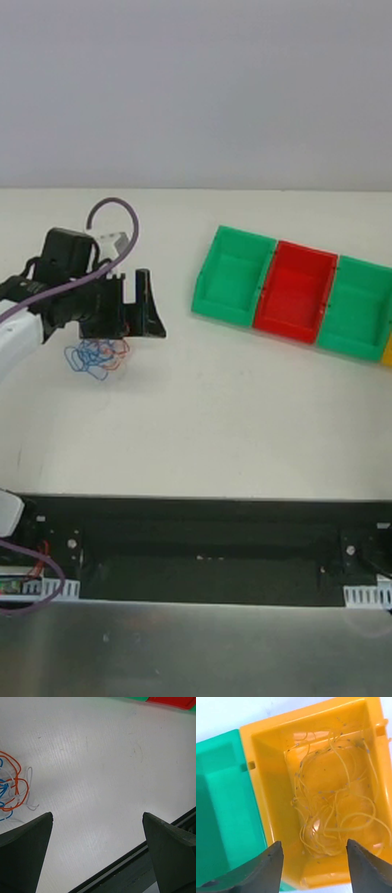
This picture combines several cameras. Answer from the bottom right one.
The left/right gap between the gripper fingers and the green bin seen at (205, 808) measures 14.7cm left.
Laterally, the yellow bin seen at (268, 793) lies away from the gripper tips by 4.4cm left.
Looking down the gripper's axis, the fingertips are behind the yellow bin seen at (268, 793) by 5.5cm.
